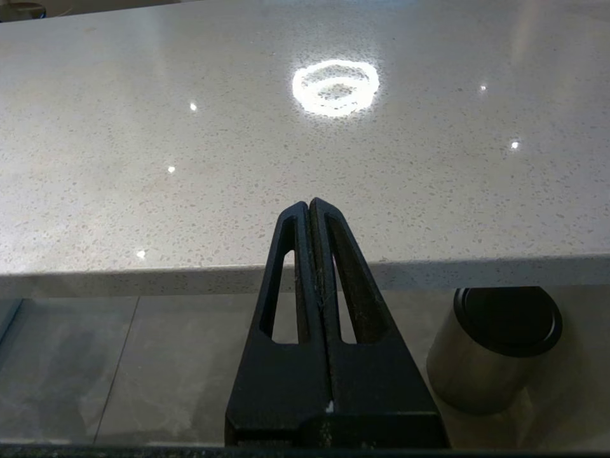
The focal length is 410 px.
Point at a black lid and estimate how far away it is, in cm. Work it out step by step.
Pixel: (508, 317)
Edge pixels: (459, 323), (561, 321)
Size in pixels = sqrt((561 - 459)**2 + (323 - 321)**2) = 102 px
Physical size ~ 19.7 cm
Depth = focal length * physical size / size in pixels = 410 * 19.7 / 102 = 79.2 cm
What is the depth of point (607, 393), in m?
0.732
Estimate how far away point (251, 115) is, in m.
0.454
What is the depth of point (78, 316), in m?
1.276
